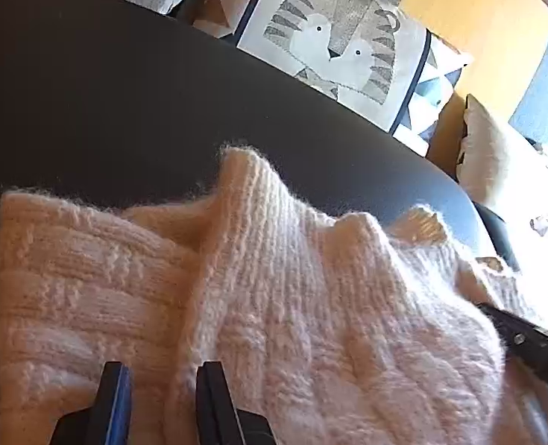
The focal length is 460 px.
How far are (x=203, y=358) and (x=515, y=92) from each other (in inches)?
43.10

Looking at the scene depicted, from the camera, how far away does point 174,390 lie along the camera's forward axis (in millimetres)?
117

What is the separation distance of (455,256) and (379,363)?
11.6 centimetres

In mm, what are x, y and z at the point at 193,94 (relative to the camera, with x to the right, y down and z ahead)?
(-53, -90, 308)

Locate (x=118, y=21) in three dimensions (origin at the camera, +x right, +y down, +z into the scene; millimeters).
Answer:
(-121, -170, 342)

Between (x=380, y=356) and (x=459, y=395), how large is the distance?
3.4 centimetres

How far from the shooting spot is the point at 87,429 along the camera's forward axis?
8.2 centimetres

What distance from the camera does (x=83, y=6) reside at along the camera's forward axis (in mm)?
337

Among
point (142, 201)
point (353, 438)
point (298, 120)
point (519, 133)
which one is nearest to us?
point (353, 438)

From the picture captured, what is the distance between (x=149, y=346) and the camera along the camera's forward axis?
128 millimetres

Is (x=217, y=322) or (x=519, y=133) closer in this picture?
(x=217, y=322)

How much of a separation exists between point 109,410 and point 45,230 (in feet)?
0.241

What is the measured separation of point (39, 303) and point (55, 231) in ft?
0.090

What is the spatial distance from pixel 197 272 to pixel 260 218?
0.117 feet

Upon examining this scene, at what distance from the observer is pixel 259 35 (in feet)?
2.462

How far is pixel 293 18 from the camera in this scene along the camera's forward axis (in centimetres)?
75.5

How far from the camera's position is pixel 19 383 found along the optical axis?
0.104 meters

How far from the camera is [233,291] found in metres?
0.148

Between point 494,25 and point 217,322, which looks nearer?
point 217,322

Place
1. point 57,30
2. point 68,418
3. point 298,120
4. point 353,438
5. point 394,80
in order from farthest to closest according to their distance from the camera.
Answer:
point 394,80, point 298,120, point 57,30, point 353,438, point 68,418

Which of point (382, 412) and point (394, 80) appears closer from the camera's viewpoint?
point (382, 412)

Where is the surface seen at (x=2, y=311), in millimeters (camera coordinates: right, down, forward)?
(-78, 26, 115)

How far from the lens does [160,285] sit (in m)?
0.144
